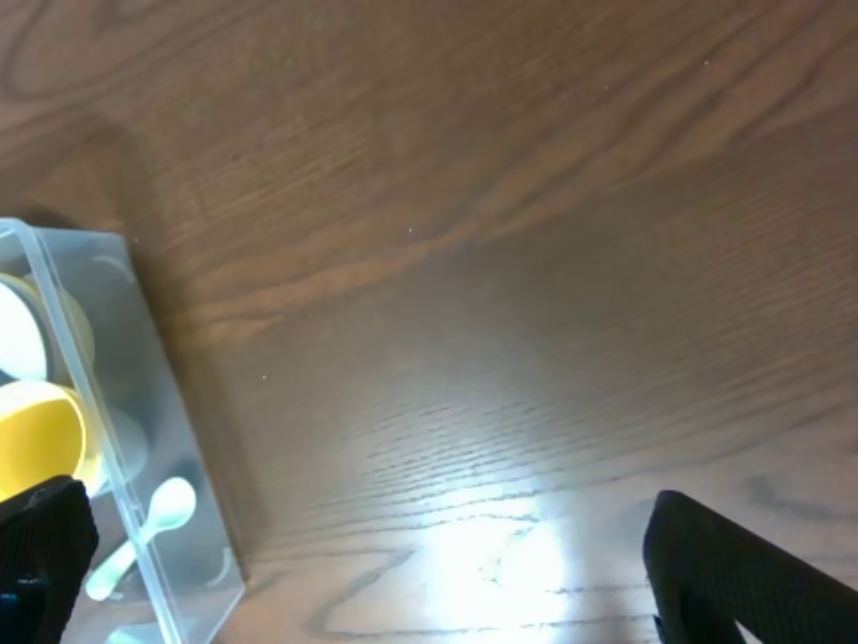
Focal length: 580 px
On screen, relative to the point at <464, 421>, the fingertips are lower.
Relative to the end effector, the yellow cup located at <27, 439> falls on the left.
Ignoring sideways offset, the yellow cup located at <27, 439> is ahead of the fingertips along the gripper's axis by 225 mm.
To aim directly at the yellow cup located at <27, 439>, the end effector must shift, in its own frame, down.
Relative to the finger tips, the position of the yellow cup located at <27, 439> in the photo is higher.
